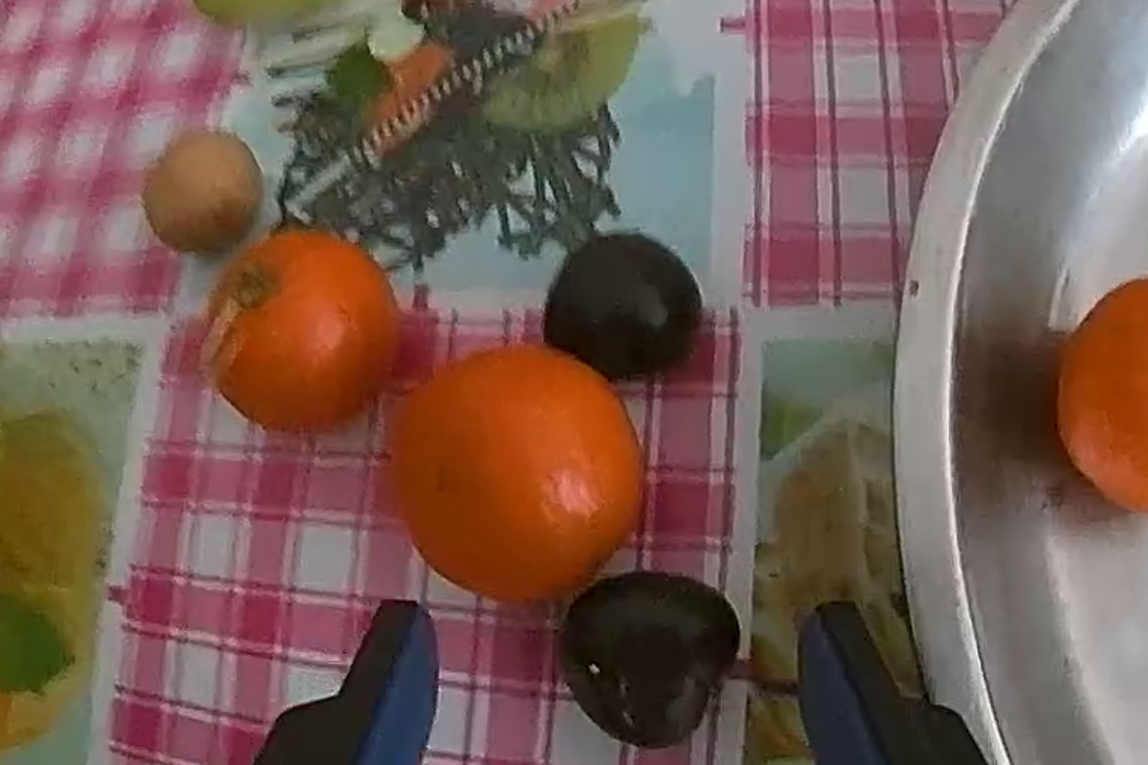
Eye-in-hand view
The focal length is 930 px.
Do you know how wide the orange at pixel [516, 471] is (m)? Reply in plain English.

The orange at pixel [516, 471] measures 0.038 m across.

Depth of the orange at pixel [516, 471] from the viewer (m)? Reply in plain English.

Relative to the camera, the orange at pixel [516, 471] sits at a depth of 0.133 m.

